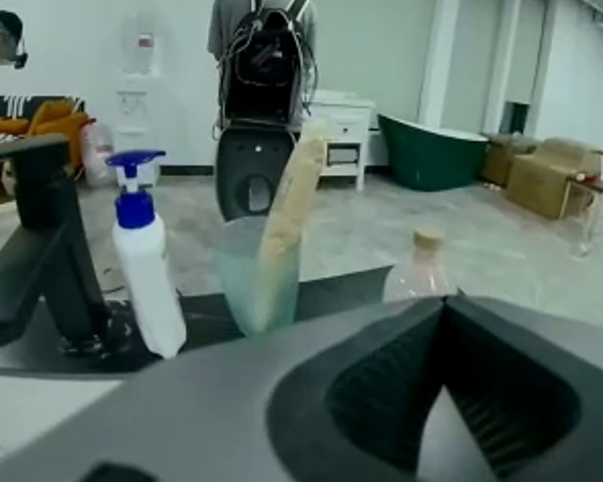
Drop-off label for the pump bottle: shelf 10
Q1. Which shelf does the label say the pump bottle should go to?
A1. Shelf 10

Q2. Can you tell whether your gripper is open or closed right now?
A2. No, the dark gripper housing is in view, but it isn't clear whether the gripper is open or closed.

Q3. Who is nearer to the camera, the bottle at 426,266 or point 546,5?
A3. the bottle at 426,266

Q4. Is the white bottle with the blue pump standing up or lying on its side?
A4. The white bottle with the blue pump is standing up, though it looks tilted in your view.

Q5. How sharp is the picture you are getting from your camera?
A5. The picture is rather soft and blurry, with little fine detail.

